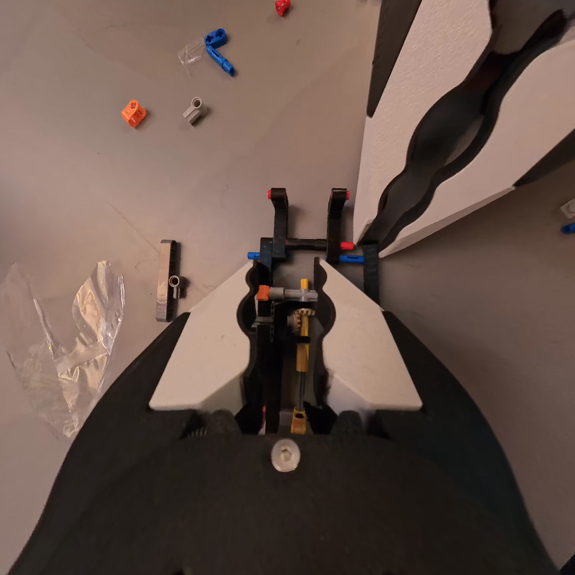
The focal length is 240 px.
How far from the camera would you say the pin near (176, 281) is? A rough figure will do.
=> 163 mm
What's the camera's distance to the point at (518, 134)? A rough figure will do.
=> 84 mm
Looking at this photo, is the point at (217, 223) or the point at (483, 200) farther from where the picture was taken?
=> the point at (217, 223)
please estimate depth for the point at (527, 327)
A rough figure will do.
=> 137 mm
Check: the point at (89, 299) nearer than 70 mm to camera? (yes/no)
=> no
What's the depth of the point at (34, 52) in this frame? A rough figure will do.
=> 185 mm
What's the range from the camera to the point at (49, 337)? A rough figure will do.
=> 177 mm
